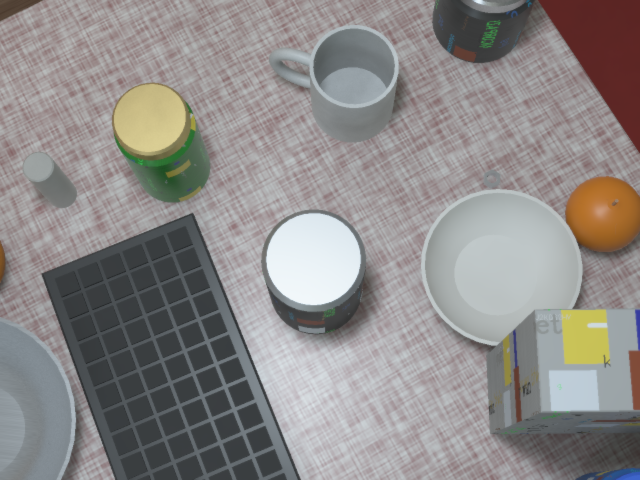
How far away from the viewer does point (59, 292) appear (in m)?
0.822

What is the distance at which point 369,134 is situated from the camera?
853 millimetres

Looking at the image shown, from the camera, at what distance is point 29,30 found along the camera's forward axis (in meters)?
0.892

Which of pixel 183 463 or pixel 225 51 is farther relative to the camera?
pixel 225 51

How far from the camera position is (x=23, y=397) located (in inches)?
31.93

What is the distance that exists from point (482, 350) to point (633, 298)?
0.129 m

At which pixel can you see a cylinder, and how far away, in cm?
(49, 179), 78.6 cm

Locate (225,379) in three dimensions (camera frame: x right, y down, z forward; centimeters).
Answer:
(-7.3, 10.8, 80.0)

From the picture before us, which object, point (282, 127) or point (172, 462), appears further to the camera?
point (282, 127)

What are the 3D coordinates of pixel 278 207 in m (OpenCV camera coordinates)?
(-0.034, -0.027, 0.851)

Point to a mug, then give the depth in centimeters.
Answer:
(347,79), 87.3 centimeters

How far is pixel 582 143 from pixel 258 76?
277 mm

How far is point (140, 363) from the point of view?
2.638ft

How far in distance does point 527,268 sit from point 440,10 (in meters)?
0.219

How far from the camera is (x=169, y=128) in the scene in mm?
741

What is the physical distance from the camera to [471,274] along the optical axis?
831mm

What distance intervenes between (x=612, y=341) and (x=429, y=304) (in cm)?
23.2

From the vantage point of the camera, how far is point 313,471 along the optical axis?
799 millimetres
